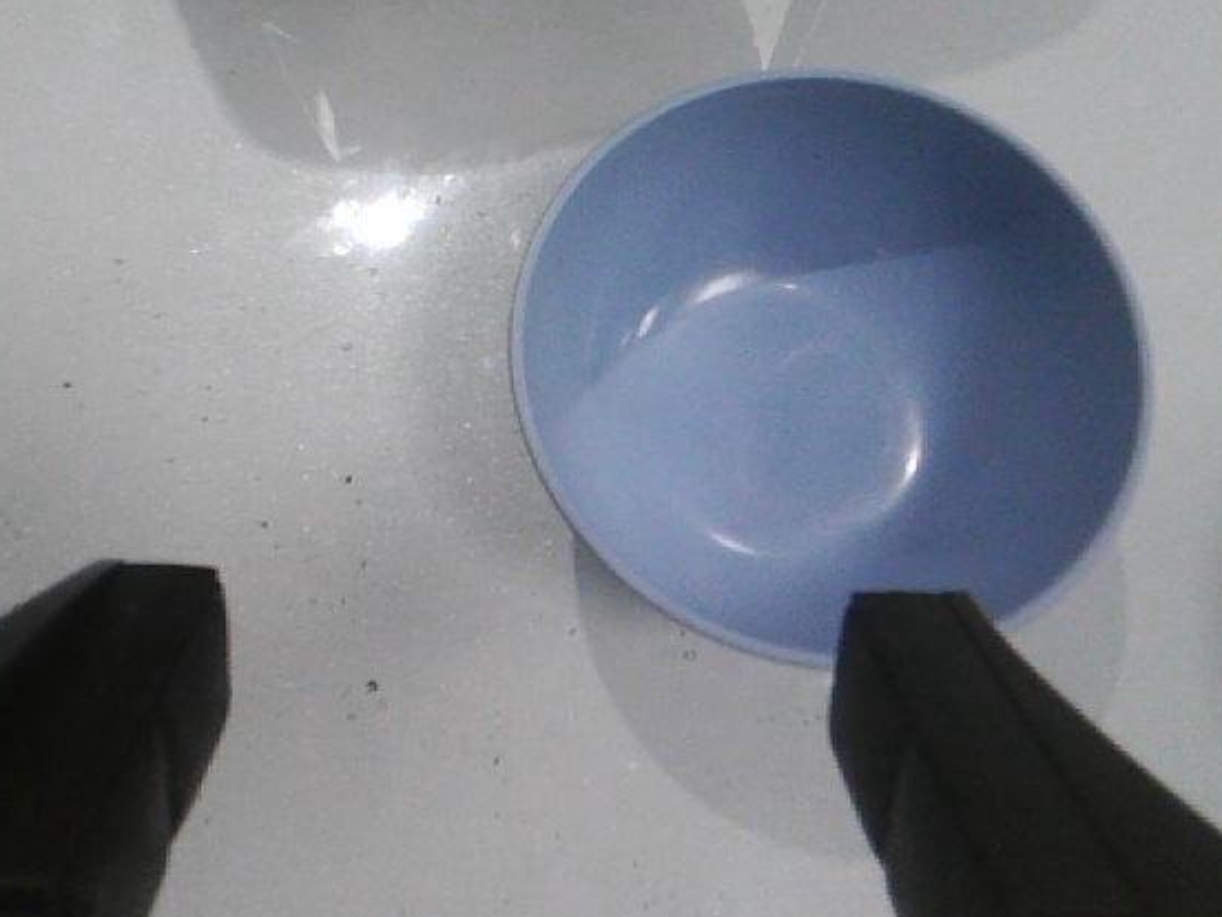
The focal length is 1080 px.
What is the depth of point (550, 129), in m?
0.316
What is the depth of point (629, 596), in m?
0.272
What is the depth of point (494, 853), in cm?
25.4
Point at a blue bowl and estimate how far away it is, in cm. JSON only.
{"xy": [826, 359], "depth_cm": 28.7}
